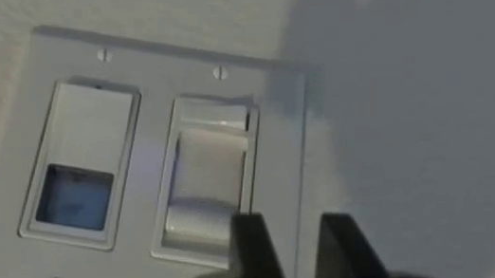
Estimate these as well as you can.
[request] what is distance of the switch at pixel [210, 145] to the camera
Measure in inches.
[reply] around 10.1 in
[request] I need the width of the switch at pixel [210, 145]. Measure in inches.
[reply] around 1.2 in
